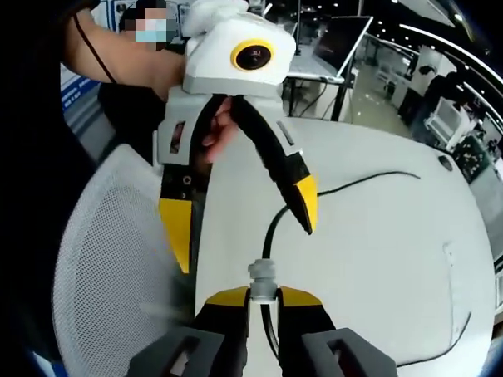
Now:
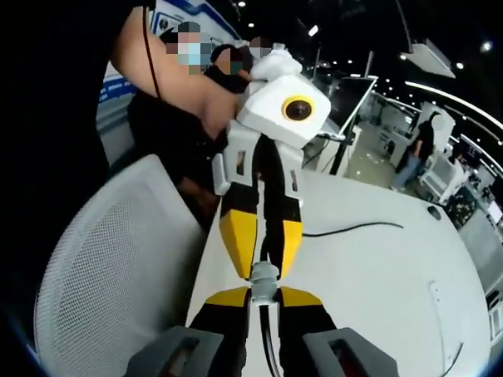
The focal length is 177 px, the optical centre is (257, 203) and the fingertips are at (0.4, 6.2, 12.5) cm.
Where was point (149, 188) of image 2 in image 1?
[128, 180]
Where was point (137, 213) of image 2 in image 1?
[124, 206]
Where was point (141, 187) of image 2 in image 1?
[121, 180]
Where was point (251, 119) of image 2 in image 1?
[196, 81]
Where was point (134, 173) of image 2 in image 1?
[110, 168]
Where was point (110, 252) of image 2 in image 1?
[109, 248]
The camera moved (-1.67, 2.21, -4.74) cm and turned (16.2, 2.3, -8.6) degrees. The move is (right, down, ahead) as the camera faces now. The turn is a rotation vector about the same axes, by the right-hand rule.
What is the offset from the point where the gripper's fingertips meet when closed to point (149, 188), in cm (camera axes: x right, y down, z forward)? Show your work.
Same point in image 1: (128, 180)
Lens distortion: too large to triangulate
Depth ≈ 26.2 cm
Right of the camera ≈ -18.7 cm
Down from the camera ≈ -2.5 cm
From the fingertips = (right, down, depth) − fingertips = (-18.7, -2.5, 26.2) − (0.4, 6.2, 12.5) = (-19.1, -8.7, 13.7) cm
Is that point where the fingertips would close? no
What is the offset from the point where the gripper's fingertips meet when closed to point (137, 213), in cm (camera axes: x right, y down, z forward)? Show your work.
Same point in image 1: (124, 206)
Lens distortion: too large to triangulate
Depth ≈ 24.1 cm
Right of the camera ≈ -19.7 cm
Down from the camera ≈ 1.7 cm
From the fingertips = (right, down, depth) − fingertips = (-19.7, 1.7, 24.1) − (0.4, 6.2, 12.5) = (-20.1, -4.5, 11.6) cm
Is that point where the fingertips would close? no
